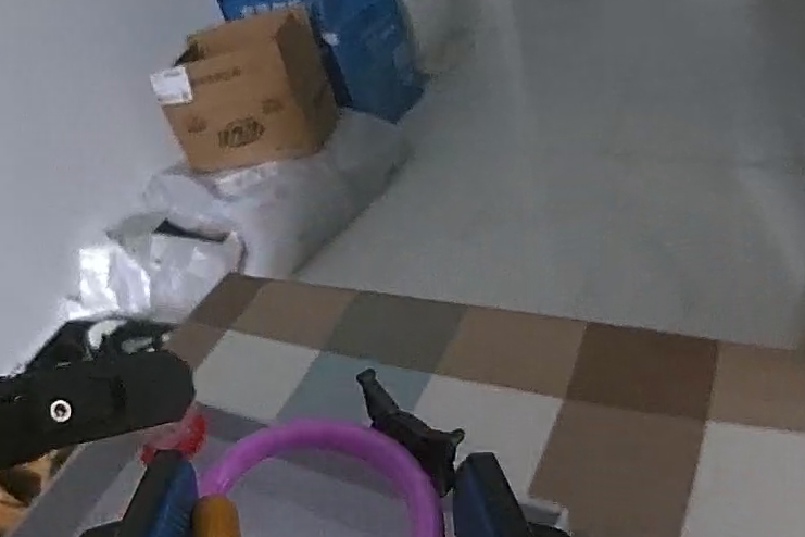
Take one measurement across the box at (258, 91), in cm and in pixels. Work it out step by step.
Physical size ≈ 29.6 cm
Edge pixels: (166, 118), (325, 72)
Size in pixels = √((325 - 166)² + (118 - 72)²) = 166 px
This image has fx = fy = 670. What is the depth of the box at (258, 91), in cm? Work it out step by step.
Depth = focal length · physical size / size in pixels = 670 · 29.6 / 166 = 119.5 cm
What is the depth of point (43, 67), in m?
1.02
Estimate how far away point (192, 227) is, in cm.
119.5
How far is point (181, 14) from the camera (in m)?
1.23
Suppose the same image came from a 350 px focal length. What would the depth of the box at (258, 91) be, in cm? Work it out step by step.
Depth = focal length · physical size / size in pixels = 350 · 29.6 / 166 = 62.4 cm
